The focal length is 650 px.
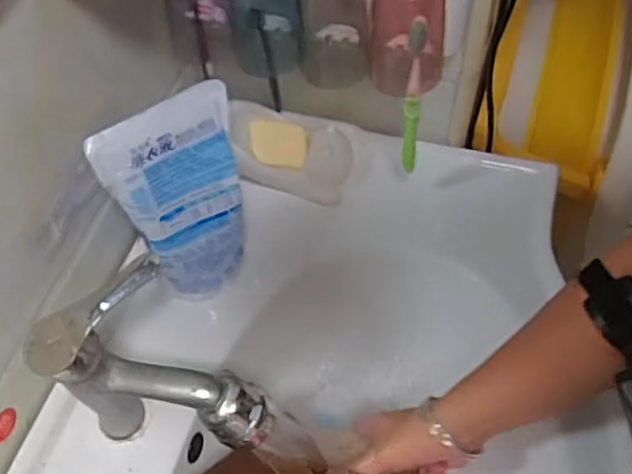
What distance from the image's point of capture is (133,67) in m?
0.658

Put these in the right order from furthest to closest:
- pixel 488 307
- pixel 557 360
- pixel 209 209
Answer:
pixel 488 307 > pixel 209 209 > pixel 557 360

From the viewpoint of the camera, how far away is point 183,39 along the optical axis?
2.128ft

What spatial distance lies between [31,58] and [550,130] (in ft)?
2.093

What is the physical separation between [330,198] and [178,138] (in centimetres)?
21.9

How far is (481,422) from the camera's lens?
51.5 centimetres

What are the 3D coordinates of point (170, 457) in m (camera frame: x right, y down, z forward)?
(-0.131, 0.199, 0.573)

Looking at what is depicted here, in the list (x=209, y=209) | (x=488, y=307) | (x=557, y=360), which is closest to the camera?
(x=557, y=360)

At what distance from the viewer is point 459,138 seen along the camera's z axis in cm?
76.0

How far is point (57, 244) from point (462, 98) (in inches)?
17.43

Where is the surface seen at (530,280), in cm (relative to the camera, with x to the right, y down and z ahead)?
(21.5, 4.4, 67.5)

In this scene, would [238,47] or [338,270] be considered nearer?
[238,47]

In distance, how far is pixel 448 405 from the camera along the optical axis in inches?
20.63

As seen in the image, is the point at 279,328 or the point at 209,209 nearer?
the point at 209,209

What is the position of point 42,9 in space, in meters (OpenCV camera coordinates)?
(-0.210, -0.174, 0.491)

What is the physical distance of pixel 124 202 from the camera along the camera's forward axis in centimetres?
54.6

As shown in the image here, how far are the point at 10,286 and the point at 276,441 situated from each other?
0.251 m

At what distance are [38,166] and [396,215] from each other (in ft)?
1.259

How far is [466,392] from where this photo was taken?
1.704ft

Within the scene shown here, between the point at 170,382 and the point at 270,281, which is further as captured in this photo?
the point at 270,281

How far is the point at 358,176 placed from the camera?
764 mm

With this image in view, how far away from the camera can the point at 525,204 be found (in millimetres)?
716

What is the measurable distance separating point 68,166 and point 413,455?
1.237ft
